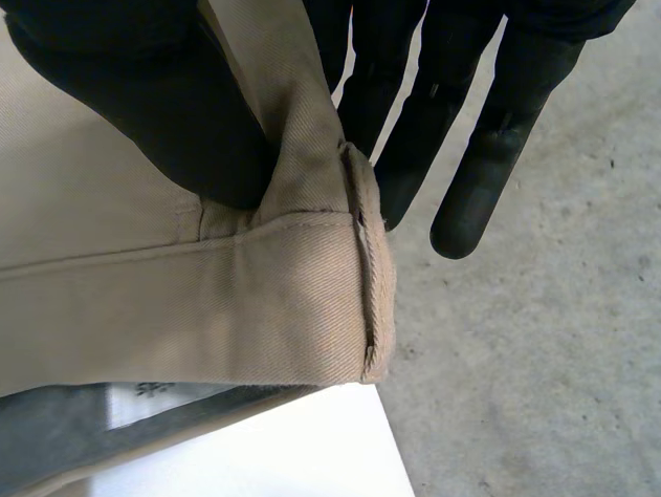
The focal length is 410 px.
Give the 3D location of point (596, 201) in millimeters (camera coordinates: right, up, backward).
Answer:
(343, 60, -530)

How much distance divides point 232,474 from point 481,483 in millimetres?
389

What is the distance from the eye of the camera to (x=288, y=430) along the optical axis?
448 mm

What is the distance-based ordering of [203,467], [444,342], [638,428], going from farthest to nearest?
[444,342]
[638,428]
[203,467]

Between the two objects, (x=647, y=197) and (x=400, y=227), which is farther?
(x=400, y=227)

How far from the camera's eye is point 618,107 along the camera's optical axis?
526mm

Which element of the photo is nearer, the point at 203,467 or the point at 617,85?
the point at 203,467

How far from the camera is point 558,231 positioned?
0.550 metres

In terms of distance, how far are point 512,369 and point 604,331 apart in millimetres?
123

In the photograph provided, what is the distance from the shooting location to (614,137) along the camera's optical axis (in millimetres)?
525

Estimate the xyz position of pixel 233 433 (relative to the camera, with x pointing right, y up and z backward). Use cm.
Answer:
(-9.1, -17.2, -38.3)

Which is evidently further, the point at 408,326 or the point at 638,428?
the point at 408,326

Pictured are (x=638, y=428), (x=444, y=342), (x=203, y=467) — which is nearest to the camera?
(x=203, y=467)

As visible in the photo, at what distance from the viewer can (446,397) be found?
1.996 feet

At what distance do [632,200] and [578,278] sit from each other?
114mm

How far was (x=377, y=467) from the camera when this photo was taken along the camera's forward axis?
22.27 inches

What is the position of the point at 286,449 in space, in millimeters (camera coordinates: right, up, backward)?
(-46, -210, -433)

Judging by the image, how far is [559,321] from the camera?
54.2 centimetres

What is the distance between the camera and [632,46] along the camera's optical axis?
524 mm

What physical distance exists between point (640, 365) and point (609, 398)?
0.055 meters

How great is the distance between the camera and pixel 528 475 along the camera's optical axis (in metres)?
0.549

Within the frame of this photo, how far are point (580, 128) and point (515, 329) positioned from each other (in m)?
0.283

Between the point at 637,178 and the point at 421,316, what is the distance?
0.332 m
